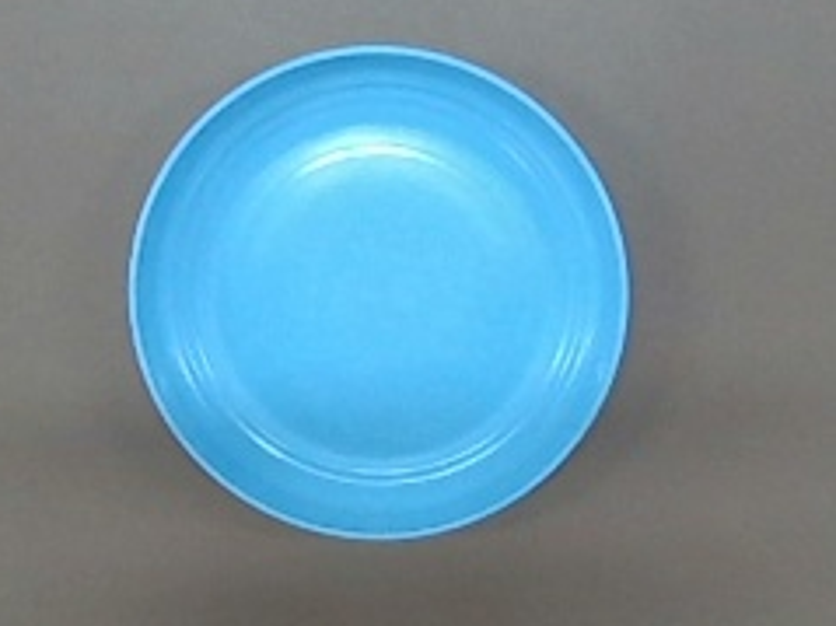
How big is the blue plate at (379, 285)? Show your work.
Actual span ≈ 19.7 cm
Edges: (131, 292), (627, 292)
Span in the image = 627 − 131 = 496 px
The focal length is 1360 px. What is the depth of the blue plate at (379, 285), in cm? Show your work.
Depth = focal length × actual span ÷ span in the image = 1360 × 19.7 ÷ 496 = 54.0 cm
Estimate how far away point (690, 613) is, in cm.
58.3
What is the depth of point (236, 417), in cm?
55.6
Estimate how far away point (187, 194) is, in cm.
53.7
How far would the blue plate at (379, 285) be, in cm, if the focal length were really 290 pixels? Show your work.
Depth = focal length × actual span ÷ span in the image = 290 × 19.7 ÷ 496 = 11.5 cm
